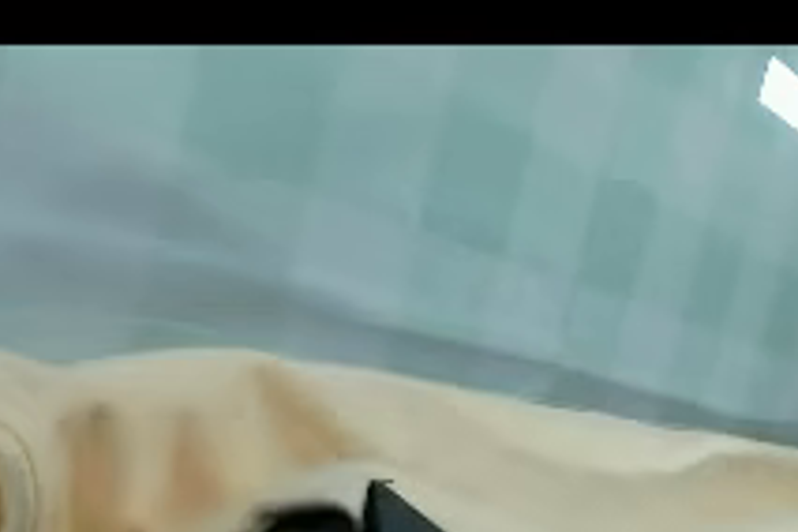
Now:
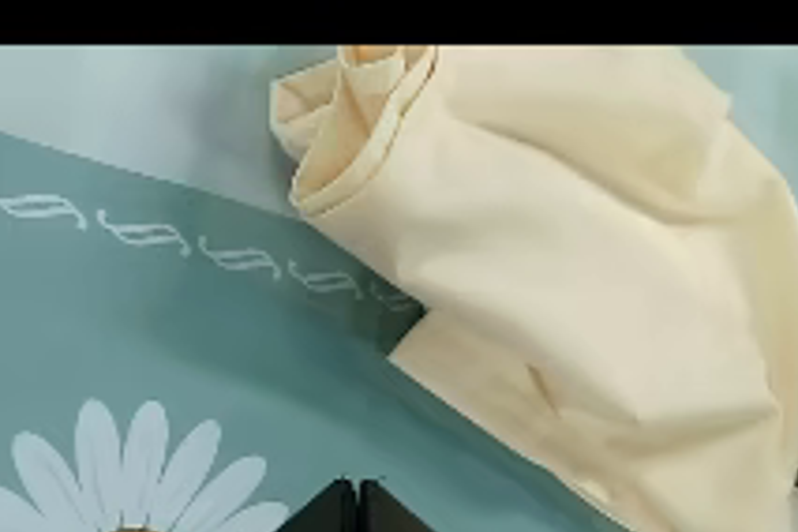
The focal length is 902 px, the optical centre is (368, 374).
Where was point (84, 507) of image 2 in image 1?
out of view
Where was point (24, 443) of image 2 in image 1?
out of view
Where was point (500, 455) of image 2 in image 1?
out of view
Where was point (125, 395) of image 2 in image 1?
out of view
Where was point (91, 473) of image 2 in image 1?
out of view
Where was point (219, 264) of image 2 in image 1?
out of view
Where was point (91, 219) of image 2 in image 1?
out of view
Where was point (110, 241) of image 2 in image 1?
out of view
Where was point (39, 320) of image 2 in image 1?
out of view
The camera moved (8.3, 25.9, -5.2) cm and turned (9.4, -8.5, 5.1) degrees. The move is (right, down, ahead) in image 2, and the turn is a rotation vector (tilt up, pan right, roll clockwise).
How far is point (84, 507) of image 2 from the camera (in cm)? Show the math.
In image 1: out of view, so can't triangulate
Depth ≈ 27.7 cm
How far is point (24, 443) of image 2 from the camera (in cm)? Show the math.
In image 1: out of view, so can't triangulate
Depth ≈ 26.7 cm
